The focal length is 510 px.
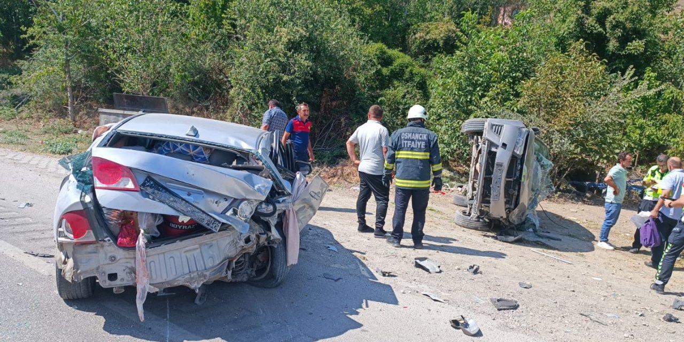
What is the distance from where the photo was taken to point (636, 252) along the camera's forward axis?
26.0ft

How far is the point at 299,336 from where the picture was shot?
404cm

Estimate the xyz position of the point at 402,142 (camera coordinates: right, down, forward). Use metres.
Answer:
(0.77, -0.36, 6.47)

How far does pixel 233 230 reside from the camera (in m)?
3.97

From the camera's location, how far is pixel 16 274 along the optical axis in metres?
4.71

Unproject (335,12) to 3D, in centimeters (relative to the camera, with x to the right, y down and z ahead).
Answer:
(-19, -460, 1469)

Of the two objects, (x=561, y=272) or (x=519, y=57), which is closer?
(x=561, y=272)

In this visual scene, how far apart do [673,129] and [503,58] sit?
5647mm

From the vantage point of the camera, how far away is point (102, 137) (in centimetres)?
427

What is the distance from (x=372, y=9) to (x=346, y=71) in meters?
7.50

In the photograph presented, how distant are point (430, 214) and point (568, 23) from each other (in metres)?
9.84

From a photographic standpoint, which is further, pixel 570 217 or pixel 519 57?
pixel 519 57

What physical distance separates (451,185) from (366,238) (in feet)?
17.0

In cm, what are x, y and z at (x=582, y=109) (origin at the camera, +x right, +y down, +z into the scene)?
(496, -126, 1044)

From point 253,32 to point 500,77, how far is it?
252 inches

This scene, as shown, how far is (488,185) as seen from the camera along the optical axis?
749 cm

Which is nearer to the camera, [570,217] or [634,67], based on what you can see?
[570,217]

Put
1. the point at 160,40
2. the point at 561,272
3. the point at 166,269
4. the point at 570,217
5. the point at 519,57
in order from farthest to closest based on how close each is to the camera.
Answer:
the point at 160,40, the point at 519,57, the point at 570,217, the point at 561,272, the point at 166,269

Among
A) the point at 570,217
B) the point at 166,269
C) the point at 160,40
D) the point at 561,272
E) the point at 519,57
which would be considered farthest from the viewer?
the point at 160,40

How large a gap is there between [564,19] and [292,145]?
43.7ft

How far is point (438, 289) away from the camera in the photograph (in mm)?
5332

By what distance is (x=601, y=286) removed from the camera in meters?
5.91

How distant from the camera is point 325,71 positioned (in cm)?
1334
